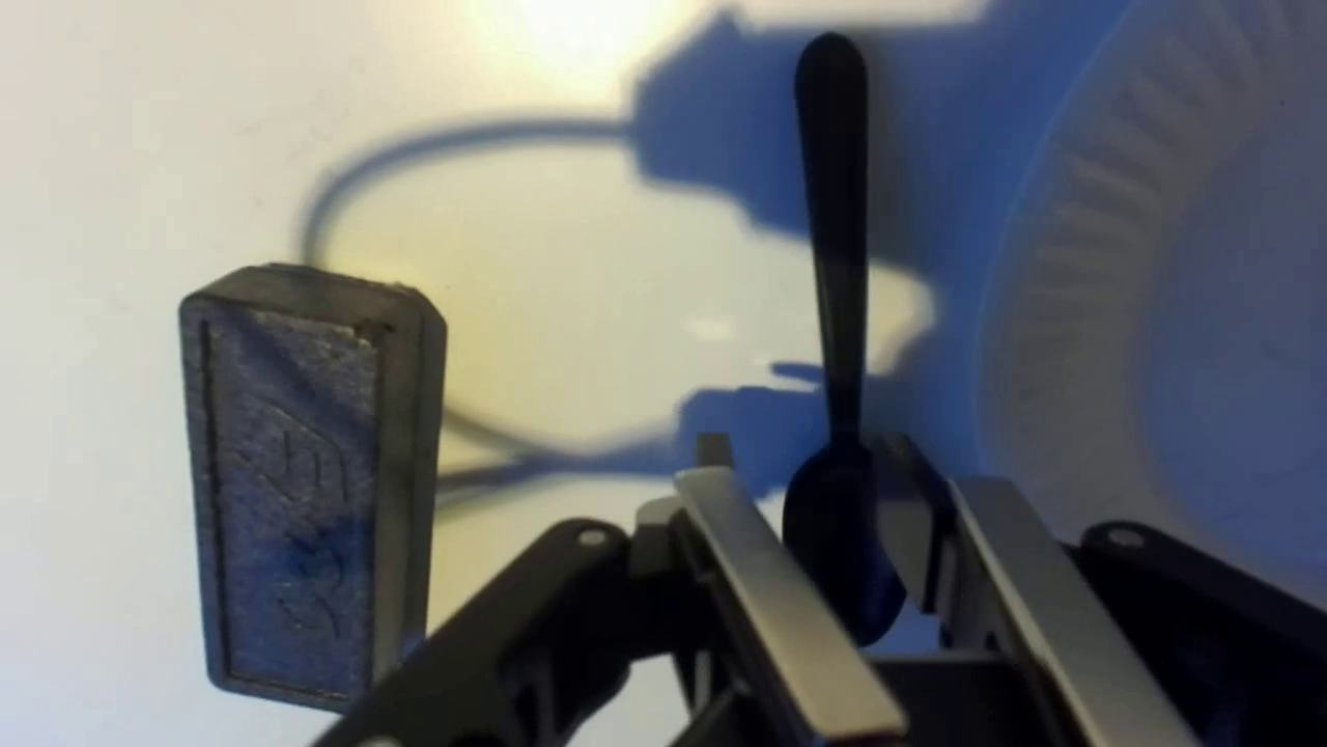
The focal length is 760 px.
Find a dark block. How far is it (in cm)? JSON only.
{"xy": [302, 488], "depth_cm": 19.1}
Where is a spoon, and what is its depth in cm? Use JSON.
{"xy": [839, 209], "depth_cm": 17.3}
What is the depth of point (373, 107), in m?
0.183
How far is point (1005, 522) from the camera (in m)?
0.125
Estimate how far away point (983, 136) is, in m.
0.172
